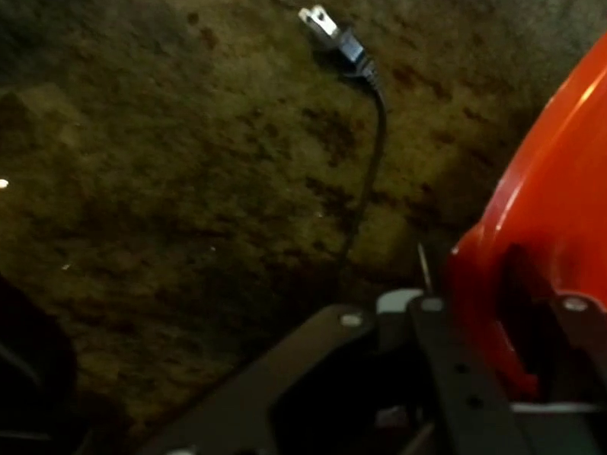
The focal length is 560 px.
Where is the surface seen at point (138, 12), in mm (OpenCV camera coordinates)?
(-81, -106, 287)

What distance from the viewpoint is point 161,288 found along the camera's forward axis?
339mm

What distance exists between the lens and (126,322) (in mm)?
345

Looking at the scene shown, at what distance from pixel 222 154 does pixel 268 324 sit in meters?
0.11

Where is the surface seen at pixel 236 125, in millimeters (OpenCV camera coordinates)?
(-36, -56, 308)

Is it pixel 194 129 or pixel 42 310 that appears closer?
pixel 194 129

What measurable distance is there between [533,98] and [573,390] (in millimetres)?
247

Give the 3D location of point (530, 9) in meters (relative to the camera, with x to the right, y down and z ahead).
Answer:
(0.124, -0.119, 0.293)

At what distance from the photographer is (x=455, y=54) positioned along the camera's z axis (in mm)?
300

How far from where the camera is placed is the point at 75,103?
0.30 meters

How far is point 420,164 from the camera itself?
320mm

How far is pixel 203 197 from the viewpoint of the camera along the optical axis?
321 mm

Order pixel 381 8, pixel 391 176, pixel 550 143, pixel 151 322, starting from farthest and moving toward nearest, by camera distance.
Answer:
pixel 151 322 → pixel 391 176 → pixel 381 8 → pixel 550 143

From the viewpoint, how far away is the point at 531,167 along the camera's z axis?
0.15 meters

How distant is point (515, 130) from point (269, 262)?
16.5 centimetres

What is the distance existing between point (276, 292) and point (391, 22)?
0.553 ft

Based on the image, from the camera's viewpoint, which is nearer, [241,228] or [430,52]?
[430,52]

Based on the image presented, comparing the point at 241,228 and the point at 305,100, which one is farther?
the point at 241,228

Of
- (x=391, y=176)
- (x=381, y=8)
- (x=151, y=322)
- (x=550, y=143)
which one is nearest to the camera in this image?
(x=550, y=143)

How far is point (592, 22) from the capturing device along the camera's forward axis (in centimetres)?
29.7

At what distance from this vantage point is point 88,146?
0.31 meters

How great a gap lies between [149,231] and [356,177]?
12.1 centimetres

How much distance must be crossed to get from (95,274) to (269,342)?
10.9 centimetres
